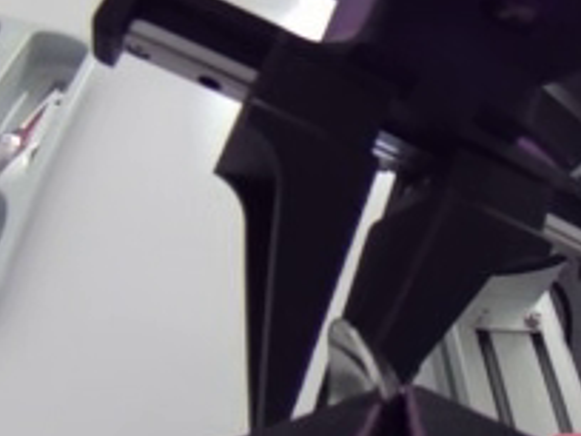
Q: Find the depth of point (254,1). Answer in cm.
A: 72.7
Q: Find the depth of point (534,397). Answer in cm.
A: 35.9
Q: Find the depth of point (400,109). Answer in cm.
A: 15.0
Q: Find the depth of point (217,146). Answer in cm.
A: 52.6
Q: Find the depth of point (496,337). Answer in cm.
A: 38.7
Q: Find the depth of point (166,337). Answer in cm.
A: 39.0
